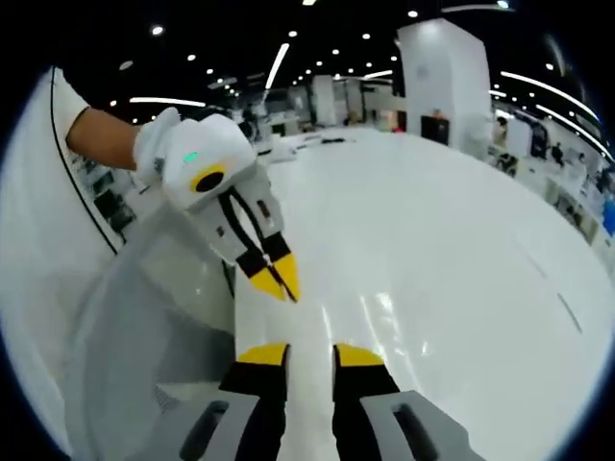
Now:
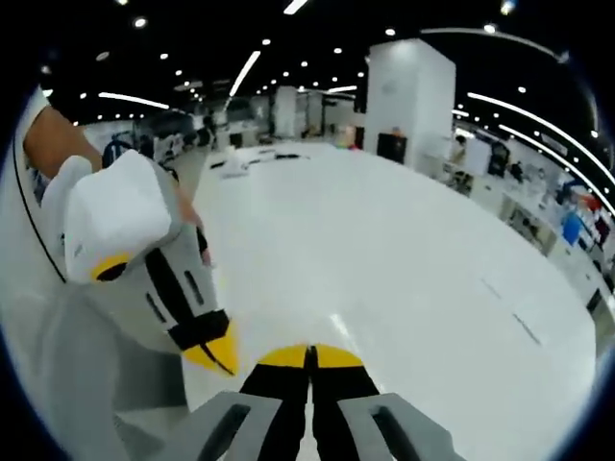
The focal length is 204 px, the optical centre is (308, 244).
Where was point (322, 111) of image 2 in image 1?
[361, 98]
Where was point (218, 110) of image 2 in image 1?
[257, 104]
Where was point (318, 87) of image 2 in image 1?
[354, 74]
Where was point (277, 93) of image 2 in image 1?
[313, 83]
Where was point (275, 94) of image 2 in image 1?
[312, 84]
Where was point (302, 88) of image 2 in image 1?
[338, 76]
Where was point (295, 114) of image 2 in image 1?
[335, 102]
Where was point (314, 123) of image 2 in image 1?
[355, 110]
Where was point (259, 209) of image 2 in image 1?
[310, 189]
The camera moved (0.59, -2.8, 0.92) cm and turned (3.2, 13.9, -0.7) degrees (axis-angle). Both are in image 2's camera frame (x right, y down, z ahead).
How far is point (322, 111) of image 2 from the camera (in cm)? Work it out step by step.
Same point in image 1: (361, 98)
Lens distortion: too large to triangulate
Depth by eye ≈ 429.0 cm
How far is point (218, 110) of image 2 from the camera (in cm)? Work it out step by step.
Same point in image 1: (257, 104)
Lens distortion: too large to triangulate
Depth by eye ≈ 377.5 cm
